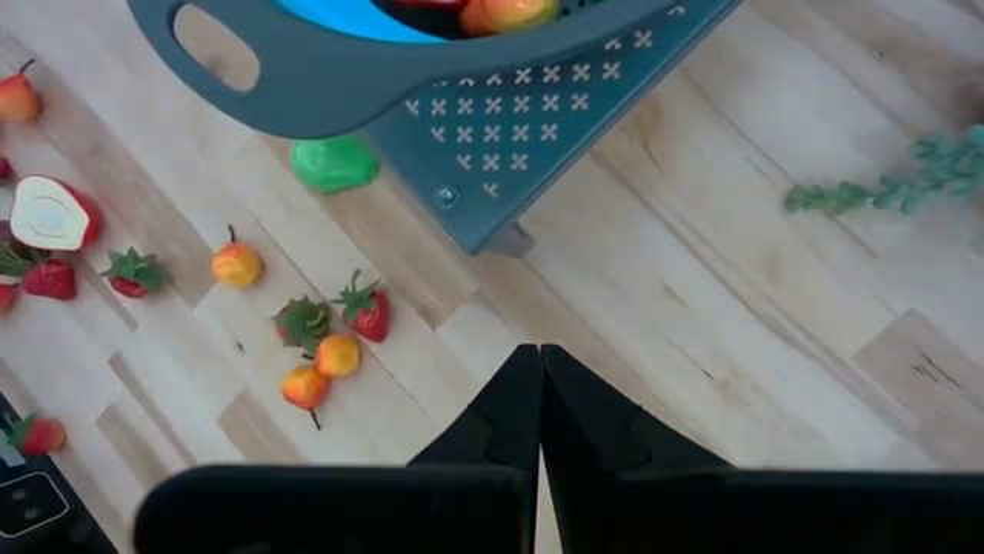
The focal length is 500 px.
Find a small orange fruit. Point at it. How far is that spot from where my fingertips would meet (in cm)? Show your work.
Where the fingertips would meet: pixel (542, 363), depth: about 10.9 cm
Small orange fruit: pixel (335, 354), depth: about 33.3 cm
Forward = object depth - fingertip depth = 33.3 - 10.9 = 22.4 cm
Right of the fingertips: about -11.6 cm
Down from the fingertips: about 3.3 cm
Straight-line distance = sqrt(forward^2 + right^2 + down^2) = sqrt(22.4^2 + (-11.6)^2 + 3.3^2) = 25.4 cm
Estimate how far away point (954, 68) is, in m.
0.283
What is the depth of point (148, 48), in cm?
39.5
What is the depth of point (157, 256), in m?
0.392
